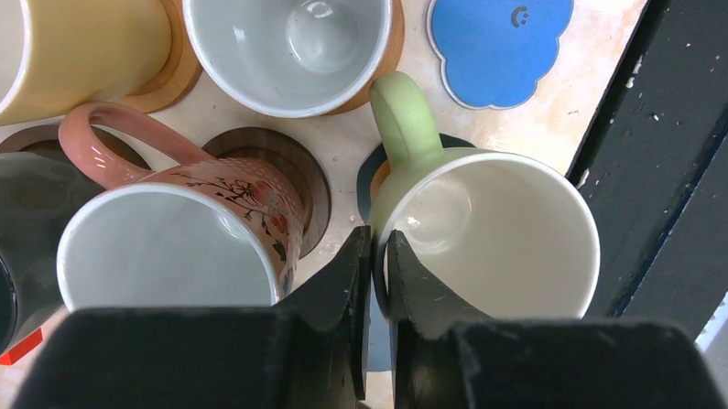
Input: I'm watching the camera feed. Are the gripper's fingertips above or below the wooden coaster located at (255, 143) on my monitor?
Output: Below.
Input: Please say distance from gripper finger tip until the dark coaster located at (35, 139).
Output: Approximately 22.3 cm.
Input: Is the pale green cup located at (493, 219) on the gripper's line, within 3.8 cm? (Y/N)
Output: N.
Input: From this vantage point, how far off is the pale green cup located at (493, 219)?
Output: Approximately 18.4 cm.
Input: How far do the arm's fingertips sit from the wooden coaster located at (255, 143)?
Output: Approximately 11.8 cm.
